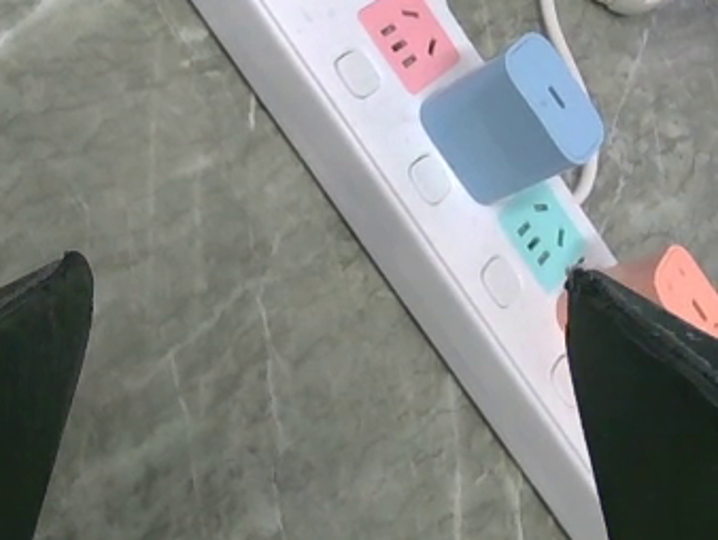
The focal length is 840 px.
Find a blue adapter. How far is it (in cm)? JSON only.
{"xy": [515, 115], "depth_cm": 25.3}
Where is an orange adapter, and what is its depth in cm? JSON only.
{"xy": [678, 290], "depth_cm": 26.3}
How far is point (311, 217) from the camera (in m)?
0.277
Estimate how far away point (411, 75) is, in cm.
28.4
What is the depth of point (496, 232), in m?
0.283
